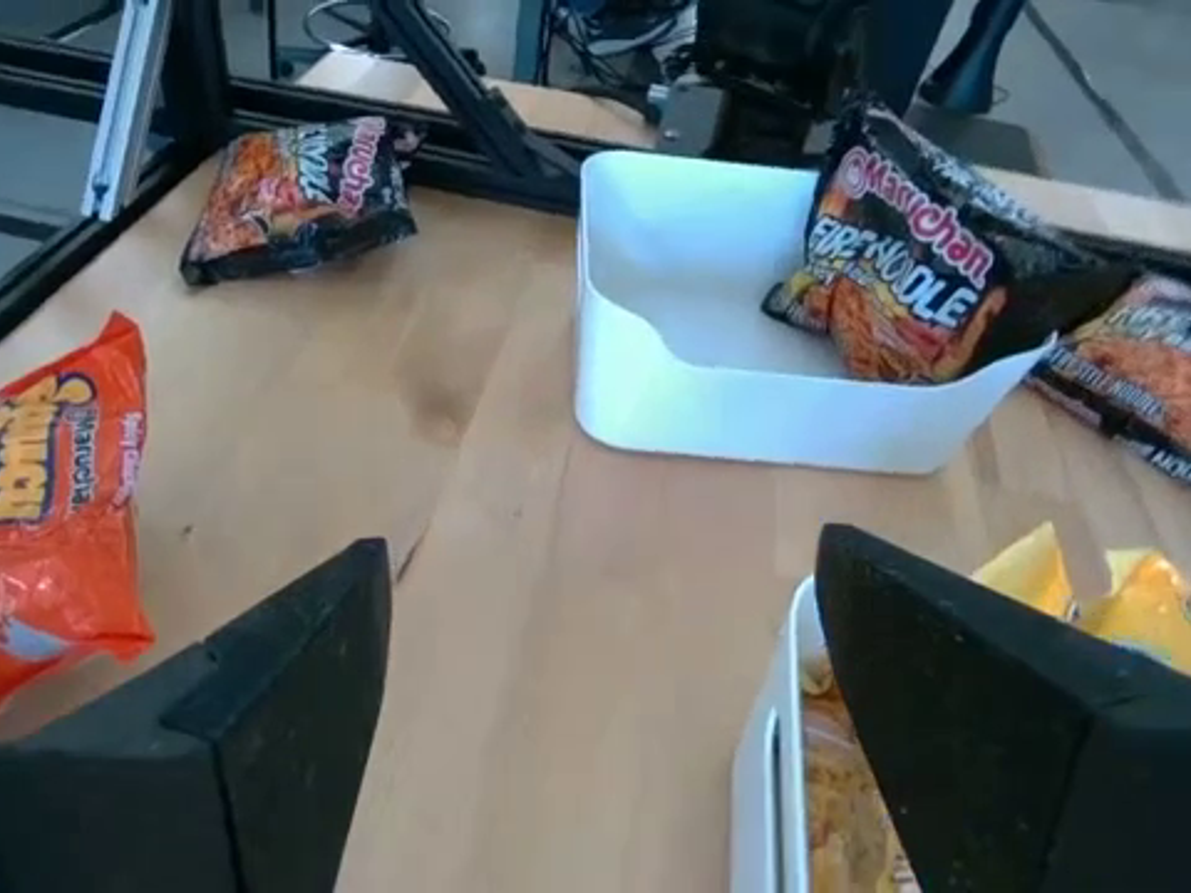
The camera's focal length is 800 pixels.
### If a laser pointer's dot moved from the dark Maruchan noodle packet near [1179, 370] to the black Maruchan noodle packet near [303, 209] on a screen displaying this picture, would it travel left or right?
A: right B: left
B

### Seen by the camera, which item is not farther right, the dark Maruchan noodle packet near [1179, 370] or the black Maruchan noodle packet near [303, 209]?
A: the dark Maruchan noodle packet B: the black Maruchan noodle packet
B

